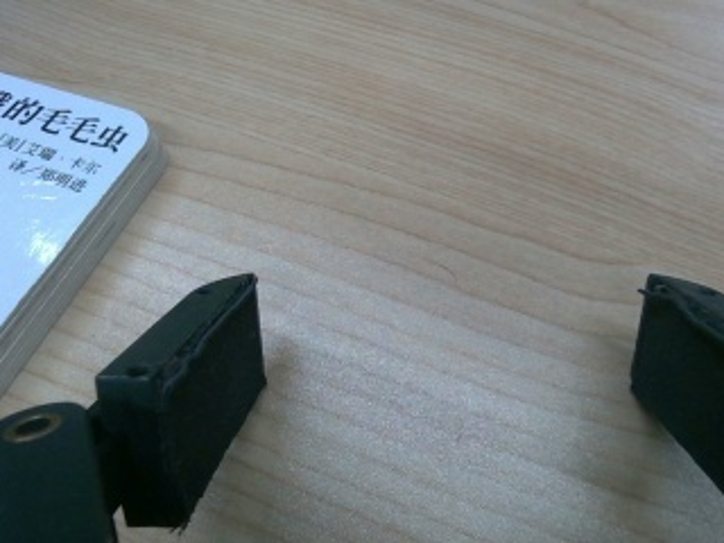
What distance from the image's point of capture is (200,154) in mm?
136

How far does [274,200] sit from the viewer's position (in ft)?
0.416

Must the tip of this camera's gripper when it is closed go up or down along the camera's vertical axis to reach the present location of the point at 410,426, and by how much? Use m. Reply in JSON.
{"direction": "down", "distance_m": 0.024}

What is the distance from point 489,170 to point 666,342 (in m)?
0.066

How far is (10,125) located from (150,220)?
41 millimetres

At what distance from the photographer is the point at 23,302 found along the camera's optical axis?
106mm

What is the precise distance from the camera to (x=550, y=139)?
130mm

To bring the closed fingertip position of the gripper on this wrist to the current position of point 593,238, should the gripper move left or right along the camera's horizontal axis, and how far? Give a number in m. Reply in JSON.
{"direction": "right", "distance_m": 0.037}

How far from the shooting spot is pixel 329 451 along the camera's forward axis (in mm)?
97

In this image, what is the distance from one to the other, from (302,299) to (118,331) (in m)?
0.040

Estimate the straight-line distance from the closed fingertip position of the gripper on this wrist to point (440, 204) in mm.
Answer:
26

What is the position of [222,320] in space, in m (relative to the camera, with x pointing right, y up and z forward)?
(-0.021, -0.007, 0.076)

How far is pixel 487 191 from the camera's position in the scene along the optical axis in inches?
4.85

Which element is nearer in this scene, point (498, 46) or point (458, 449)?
point (458, 449)

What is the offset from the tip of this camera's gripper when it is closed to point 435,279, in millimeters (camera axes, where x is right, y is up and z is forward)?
(-2, 5, 1)

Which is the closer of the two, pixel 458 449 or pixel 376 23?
pixel 458 449

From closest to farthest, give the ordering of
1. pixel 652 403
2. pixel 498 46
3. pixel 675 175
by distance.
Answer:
pixel 652 403 < pixel 675 175 < pixel 498 46

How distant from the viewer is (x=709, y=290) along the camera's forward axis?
0.248 ft

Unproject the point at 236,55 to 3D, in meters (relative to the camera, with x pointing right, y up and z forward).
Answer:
(-0.038, 0.066, 0.154)

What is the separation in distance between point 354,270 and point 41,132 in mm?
84

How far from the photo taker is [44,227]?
11.4cm

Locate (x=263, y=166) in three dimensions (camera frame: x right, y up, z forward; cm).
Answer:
(-2.5, 2.8, 13.2)

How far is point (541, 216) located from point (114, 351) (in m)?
0.103

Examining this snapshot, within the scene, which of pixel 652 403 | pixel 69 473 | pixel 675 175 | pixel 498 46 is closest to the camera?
pixel 69 473

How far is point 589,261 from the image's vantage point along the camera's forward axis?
111 mm

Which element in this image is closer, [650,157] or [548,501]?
[548,501]

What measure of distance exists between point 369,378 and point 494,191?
0.187ft
